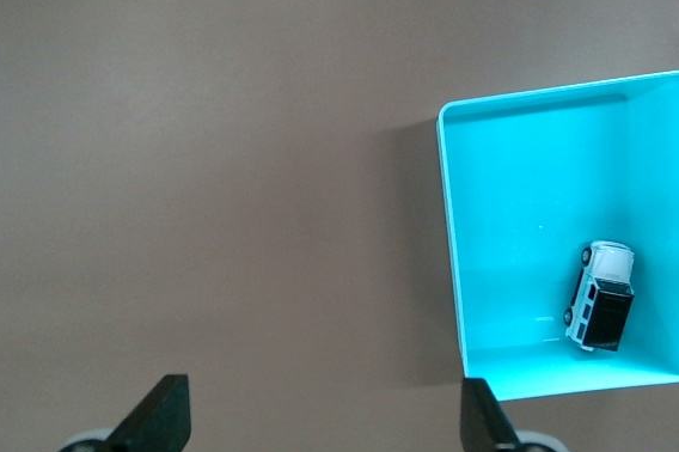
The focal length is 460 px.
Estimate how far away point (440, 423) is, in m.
0.61
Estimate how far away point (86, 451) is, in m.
0.11
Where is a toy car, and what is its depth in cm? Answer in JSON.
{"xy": [594, 318], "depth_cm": 52.8}
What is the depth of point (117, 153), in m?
0.56
